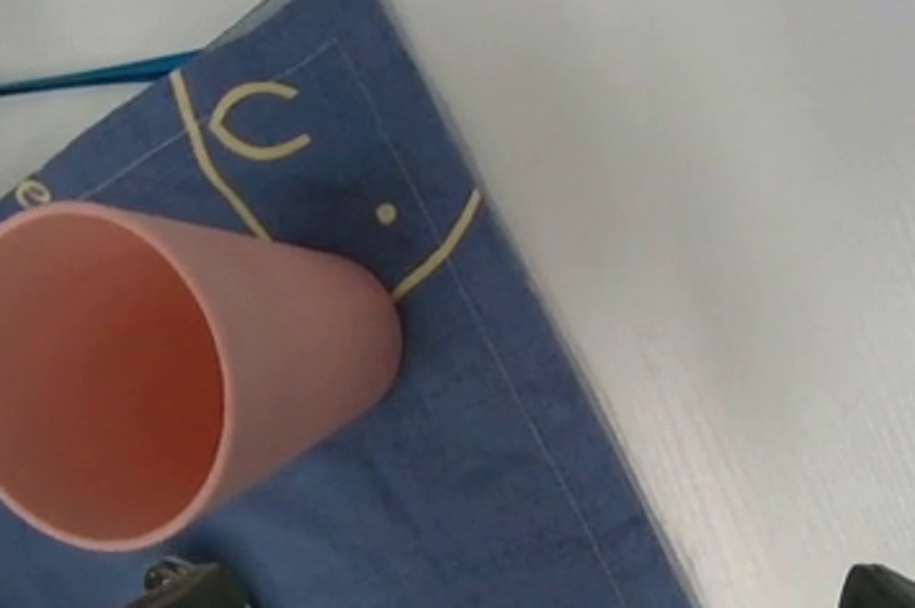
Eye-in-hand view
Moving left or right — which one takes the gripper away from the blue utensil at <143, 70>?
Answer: right
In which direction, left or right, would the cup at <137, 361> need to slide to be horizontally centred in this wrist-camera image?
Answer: right
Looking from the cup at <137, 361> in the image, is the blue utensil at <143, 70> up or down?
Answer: up
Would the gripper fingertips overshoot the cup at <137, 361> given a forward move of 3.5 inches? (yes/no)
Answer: no
